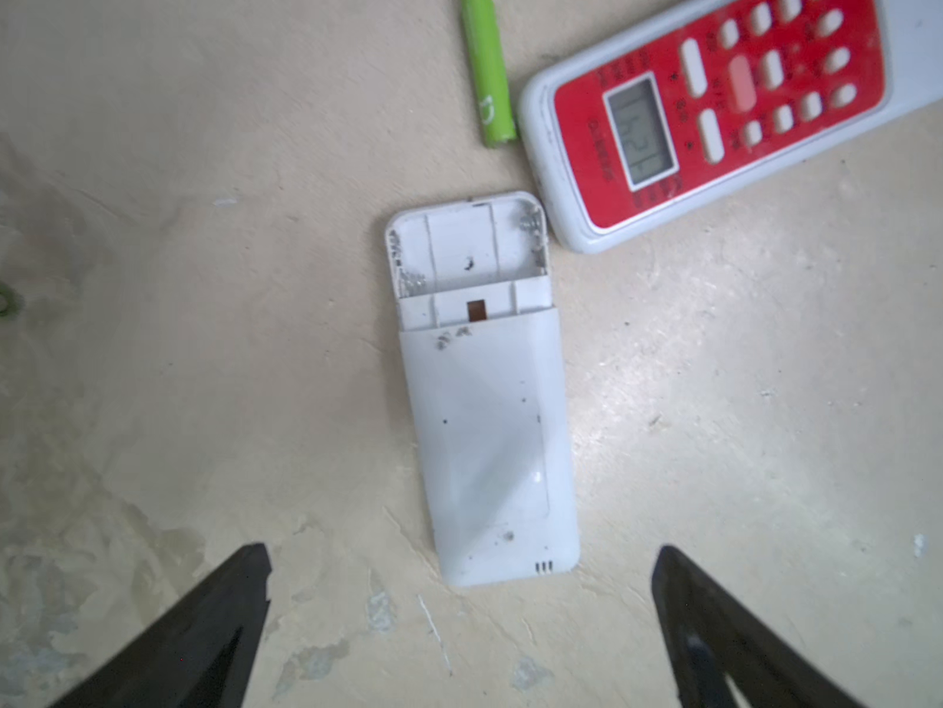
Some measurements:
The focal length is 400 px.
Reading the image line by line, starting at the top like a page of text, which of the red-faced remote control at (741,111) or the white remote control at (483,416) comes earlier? the red-faced remote control
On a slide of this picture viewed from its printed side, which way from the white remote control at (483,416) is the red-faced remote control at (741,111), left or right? right
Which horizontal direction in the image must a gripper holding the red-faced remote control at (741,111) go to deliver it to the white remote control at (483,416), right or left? left
